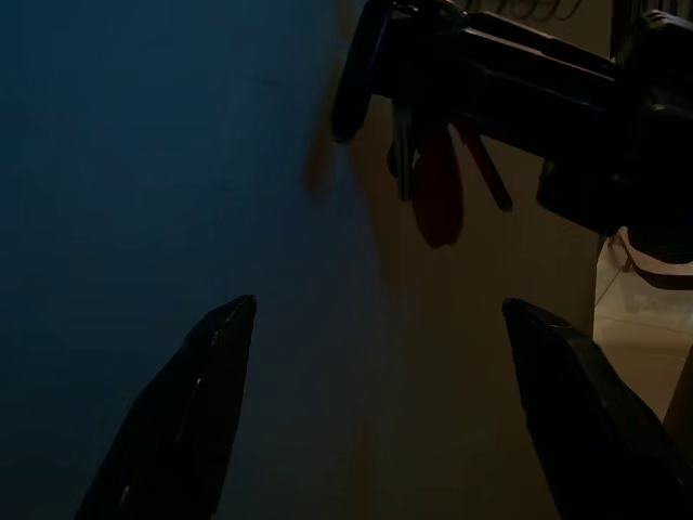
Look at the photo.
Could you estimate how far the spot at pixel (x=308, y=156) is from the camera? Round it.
Around 18 centimeters.
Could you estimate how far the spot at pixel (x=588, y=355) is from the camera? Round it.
Around 8 centimeters.
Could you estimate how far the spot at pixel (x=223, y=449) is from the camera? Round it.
Around 8 centimeters.
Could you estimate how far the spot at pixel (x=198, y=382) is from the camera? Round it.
Around 7 centimeters.
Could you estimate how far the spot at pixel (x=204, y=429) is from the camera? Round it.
Around 7 centimeters.
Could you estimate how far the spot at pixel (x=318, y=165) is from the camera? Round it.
Around 18 centimeters.
